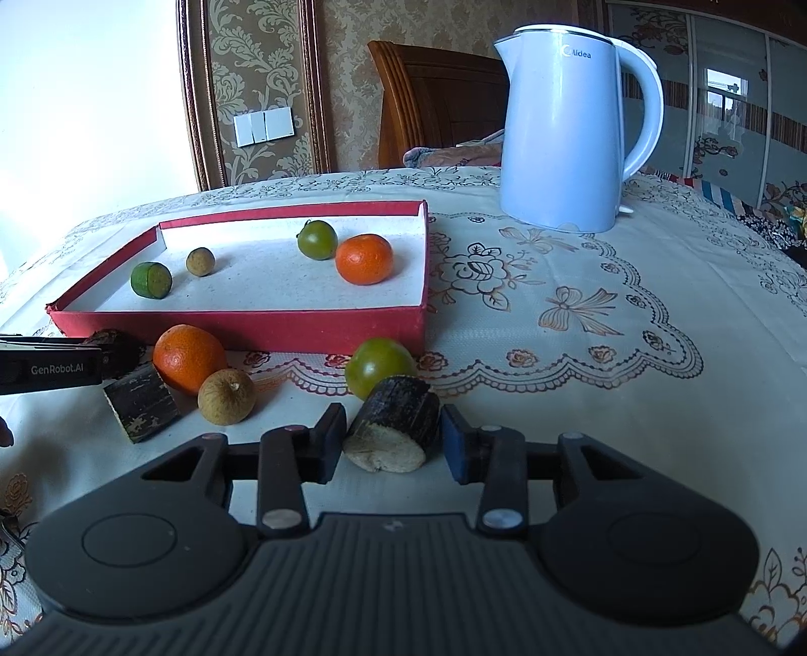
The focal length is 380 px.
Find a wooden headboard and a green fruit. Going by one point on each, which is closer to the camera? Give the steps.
Wooden headboard: at (444, 99), depth ≈ 120.4 cm
Green fruit: at (379, 358), depth ≈ 17.1 cm
Depths: 17.1 < 120.4
Closer: green fruit
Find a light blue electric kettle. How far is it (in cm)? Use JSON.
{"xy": [567, 167], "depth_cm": 34.2}
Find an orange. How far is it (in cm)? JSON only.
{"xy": [189, 353], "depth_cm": 17.5}
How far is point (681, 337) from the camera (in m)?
0.206
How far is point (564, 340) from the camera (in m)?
0.215
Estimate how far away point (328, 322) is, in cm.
20.1
